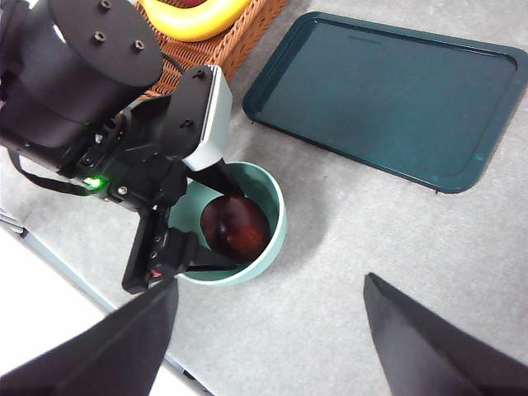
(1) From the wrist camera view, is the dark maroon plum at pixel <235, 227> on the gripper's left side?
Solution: yes
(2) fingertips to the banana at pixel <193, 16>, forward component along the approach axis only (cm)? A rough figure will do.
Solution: The banana at pixel <193, 16> is 42cm ahead.
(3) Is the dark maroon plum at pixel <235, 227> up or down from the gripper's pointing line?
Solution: Move down.
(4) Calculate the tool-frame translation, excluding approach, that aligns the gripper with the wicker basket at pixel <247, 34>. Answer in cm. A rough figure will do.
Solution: Shift 3cm to the left and 9cm up.
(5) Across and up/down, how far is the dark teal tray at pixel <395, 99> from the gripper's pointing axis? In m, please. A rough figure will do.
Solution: Shift 0.13m to the right and 0.03m up.
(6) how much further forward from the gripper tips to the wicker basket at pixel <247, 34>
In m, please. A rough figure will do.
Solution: That'd be 0.39m.
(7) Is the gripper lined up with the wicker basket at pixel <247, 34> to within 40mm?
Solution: no
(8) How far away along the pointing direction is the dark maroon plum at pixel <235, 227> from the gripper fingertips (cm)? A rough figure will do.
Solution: About 18cm along the axis.
